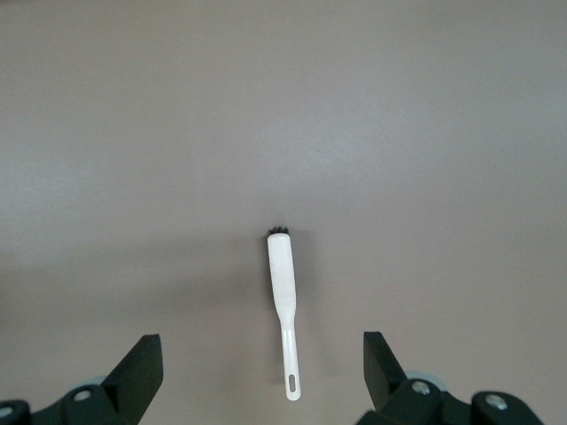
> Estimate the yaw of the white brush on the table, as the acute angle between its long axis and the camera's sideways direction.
84 deg.
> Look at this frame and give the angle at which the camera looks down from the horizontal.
85 deg.
